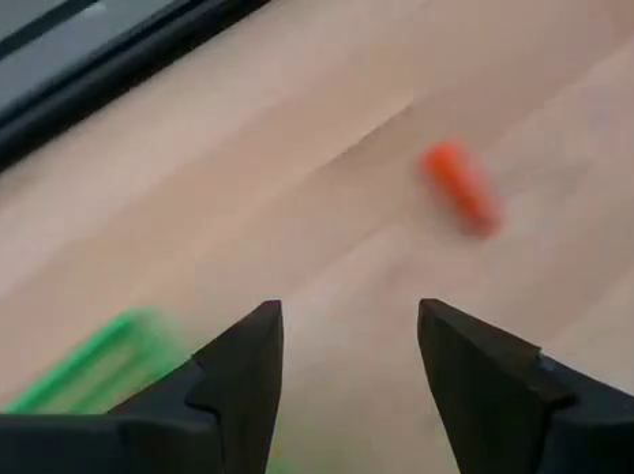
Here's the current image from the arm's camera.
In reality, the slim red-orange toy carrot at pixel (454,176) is 2 centimetres wide.
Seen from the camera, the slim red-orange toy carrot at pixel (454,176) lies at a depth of 23 centimetres.
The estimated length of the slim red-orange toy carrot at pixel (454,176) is 5 centimetres.
